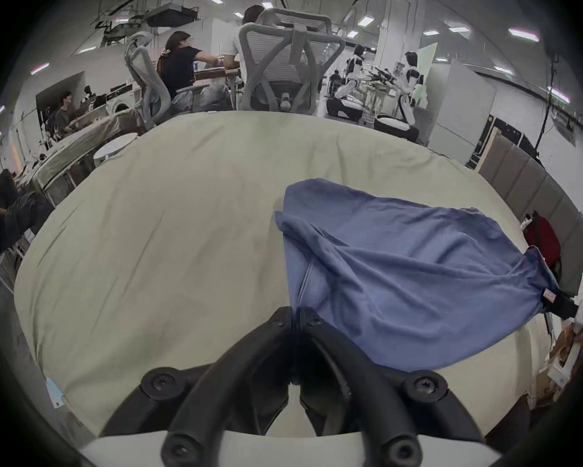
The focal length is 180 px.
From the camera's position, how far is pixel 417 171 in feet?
1.649

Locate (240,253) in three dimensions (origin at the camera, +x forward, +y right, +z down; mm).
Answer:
(231, -66, 26)

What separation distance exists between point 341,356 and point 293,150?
1.579ft

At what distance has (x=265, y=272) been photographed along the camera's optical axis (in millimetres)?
216

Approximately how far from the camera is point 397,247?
0.235m

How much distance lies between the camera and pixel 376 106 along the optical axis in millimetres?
2833

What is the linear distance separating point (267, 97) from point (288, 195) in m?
0.860

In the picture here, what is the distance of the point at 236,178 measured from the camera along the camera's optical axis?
0.346 meters

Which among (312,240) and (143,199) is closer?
(312,240)

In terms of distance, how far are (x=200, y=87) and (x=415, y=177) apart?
1435mm

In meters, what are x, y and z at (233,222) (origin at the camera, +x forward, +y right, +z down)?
(0.267, -0.086, -0.017)

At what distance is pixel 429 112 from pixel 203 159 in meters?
3.526

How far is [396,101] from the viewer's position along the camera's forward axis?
2.129 metres

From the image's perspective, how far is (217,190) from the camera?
12.44 inches

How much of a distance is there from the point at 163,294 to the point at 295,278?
159 mm

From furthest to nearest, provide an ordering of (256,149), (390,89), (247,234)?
(390,89) > (256,149) > (247,234)

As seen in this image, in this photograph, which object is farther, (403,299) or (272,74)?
(272,74)

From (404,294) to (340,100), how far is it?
3.633 m

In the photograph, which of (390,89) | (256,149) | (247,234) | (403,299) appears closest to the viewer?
(403,299)

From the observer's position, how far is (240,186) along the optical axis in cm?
32.9

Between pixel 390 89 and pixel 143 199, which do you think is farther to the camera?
pixel 390 89

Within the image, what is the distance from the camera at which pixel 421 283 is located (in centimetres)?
19.3

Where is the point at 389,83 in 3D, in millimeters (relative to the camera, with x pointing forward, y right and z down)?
(1823, 1417, -2170)
